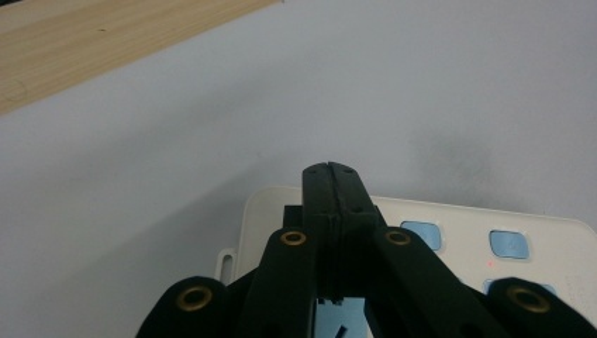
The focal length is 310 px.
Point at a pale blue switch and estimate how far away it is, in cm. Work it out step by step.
Location: (506, 241)
Edges: (509, 233), (509, 257)
Span in the image = 257 - 233 = 24 px
Actual span ≈ 1.1 cm
Distance = focal length * actual span / span in the image = 310 * 1.1 / 24 = 14.2 cm
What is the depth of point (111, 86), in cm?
16.5
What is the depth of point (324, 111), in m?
0.18
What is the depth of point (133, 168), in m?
0.15
